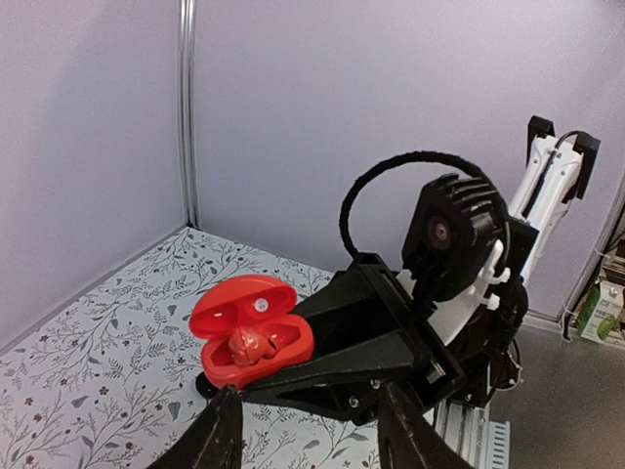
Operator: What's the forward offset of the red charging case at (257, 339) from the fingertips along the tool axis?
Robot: ~3.1 centimetres
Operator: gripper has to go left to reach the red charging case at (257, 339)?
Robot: yes
